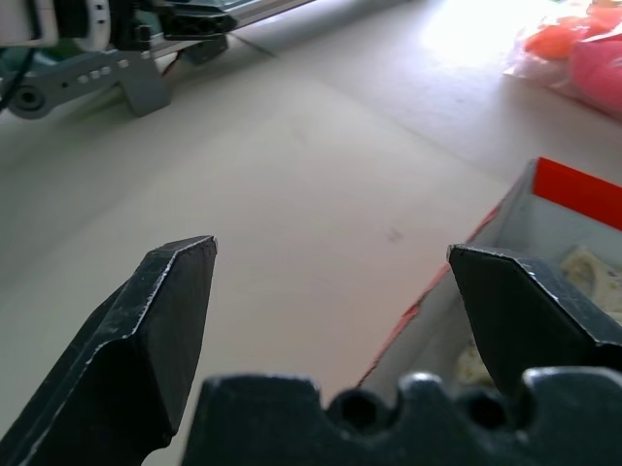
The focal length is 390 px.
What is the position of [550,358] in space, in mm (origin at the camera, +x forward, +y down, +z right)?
(65, 22, 42)

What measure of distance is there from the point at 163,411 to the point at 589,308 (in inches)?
2.88

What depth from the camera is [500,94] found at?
38.3 centimetres

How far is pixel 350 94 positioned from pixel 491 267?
34.6 cm

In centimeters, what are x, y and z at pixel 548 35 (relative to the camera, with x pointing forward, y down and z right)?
(36.2, -18.7, 22.9)

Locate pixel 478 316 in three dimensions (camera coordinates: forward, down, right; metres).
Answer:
(0.088, 0.020, 0.040)

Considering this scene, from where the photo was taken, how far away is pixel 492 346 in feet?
0.271

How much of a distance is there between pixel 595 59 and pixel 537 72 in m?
0.056

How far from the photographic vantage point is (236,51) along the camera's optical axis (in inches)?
17.79

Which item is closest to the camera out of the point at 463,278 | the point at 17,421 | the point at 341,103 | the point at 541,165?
the point at 17,421

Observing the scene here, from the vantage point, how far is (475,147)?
1.084 feet

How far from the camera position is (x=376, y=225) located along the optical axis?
10.73 inches

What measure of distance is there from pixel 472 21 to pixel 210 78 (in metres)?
0.346

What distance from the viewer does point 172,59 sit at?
43.8 centimetres

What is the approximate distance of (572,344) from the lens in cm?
6.1

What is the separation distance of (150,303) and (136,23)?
0.296 meters

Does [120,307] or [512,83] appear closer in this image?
[120,307]

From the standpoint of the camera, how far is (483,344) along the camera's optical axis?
87 mm

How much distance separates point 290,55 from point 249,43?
6.1 centimetres

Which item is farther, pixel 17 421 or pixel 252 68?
pixel 252 68

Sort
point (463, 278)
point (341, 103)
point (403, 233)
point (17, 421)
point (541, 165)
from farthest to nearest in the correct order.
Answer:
point (341, 103)
point (403, 233)
point (541, 165)
point (463, 278)
point (17, 421)

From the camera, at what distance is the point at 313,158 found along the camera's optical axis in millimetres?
325

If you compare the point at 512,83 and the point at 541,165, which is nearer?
the point at 541,165
